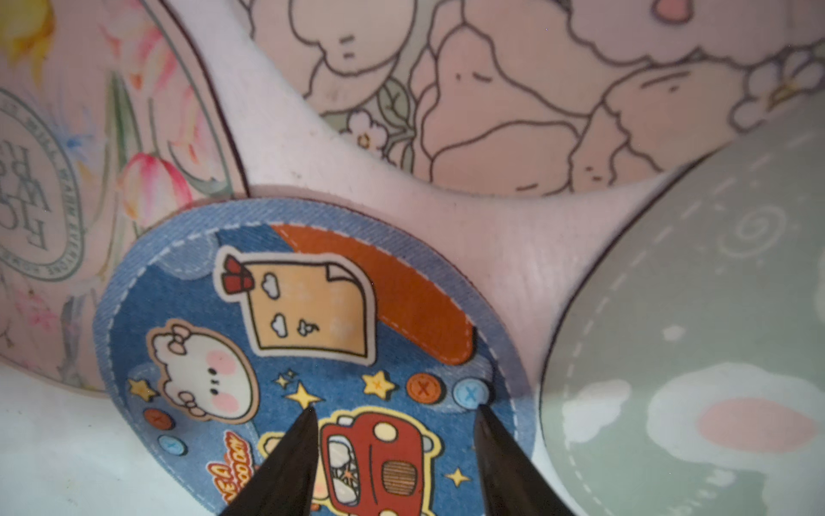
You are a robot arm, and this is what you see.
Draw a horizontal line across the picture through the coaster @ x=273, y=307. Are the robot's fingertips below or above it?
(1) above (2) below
(2)
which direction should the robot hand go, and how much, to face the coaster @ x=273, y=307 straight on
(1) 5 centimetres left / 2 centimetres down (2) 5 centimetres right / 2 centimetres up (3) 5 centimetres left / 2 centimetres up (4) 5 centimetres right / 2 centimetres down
(3)
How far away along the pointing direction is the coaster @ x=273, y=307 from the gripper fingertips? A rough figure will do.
3 centimetres
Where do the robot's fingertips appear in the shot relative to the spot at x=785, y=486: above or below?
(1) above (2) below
(1)
